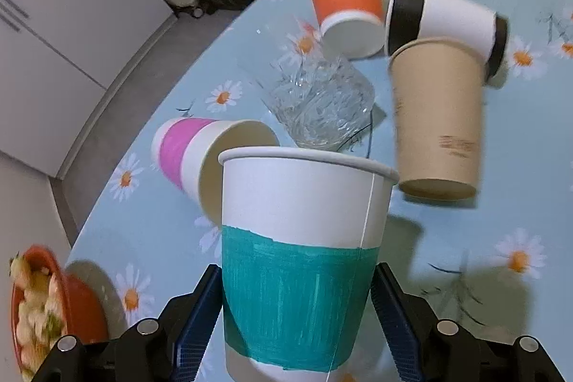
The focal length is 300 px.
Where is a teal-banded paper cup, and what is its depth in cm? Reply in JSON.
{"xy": [302, 215], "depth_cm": 8.8}
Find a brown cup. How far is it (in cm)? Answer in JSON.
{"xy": [437, 75], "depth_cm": 14.8}
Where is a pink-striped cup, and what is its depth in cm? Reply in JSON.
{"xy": [188, 146], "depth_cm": 18.1}
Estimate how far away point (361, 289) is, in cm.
9.9
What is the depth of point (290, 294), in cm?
8.9
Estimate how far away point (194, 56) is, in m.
1.04
